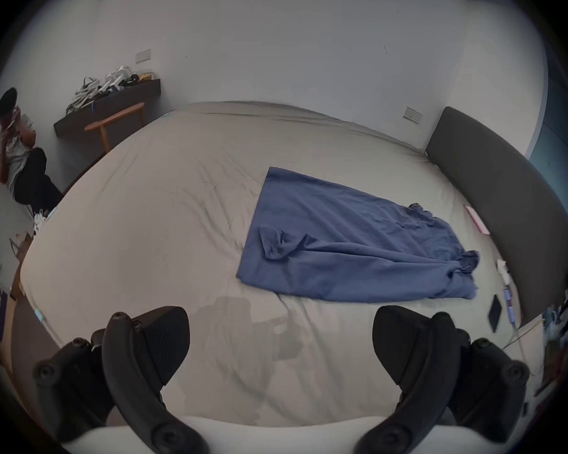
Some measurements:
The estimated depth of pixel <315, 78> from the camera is 90 centimetres.
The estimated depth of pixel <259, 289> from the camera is 27 centimetres.
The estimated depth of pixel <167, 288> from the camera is 24 centimetres.
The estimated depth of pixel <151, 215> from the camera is 32 centimetres.
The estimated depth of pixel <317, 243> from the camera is 34 centimetres.
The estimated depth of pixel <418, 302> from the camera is 28 centimetres.
